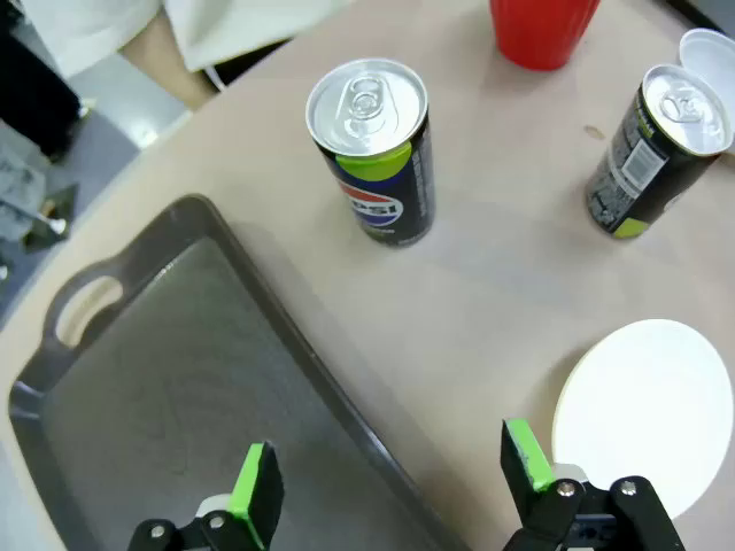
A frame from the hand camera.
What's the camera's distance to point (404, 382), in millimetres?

244 mm

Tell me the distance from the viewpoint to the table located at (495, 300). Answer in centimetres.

24.5 cm

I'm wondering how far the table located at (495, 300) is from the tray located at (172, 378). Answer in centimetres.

22.5 cm

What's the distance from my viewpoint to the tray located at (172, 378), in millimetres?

270 mm

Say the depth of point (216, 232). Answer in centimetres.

28.3 cm

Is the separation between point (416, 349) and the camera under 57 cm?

Yes

